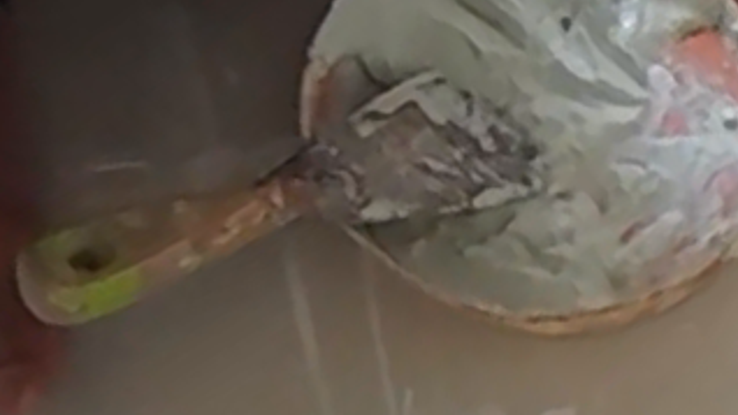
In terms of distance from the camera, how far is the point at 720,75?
1.710 feet

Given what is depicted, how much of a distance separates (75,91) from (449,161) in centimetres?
16.9

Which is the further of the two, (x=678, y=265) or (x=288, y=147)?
(x=288, y=147)

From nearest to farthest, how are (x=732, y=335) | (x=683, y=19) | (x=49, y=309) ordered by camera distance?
1. (x=49, y=309)
2. (x=732, y=335)
3. (x=683, y=19)

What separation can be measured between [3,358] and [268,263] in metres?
0.104

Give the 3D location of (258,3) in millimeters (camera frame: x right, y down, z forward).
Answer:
(-47, -89, 600)

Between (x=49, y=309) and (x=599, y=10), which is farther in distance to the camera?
(x=599, y=10)

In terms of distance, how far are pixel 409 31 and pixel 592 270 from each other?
121 millimetres

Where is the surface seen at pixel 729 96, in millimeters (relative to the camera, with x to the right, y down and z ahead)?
(141, -44, 515)

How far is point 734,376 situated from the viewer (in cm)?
47.3

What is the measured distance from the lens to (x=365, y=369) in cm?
49.7

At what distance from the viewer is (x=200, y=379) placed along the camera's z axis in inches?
19.88

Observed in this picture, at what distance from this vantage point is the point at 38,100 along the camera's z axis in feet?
1.867

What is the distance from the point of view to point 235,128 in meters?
0.558

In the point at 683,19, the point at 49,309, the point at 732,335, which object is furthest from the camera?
the point at 683,19

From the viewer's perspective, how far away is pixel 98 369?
50.9 centimetres

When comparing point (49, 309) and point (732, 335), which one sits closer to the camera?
point (49, 309)

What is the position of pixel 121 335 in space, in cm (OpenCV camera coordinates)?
(-9.2, 4.8, 51.2)

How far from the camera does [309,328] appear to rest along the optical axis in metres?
0.507

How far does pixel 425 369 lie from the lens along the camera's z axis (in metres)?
0.491

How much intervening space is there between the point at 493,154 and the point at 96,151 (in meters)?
0.167

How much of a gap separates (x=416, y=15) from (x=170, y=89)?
11.3 cm

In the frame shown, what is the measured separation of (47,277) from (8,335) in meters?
0.107
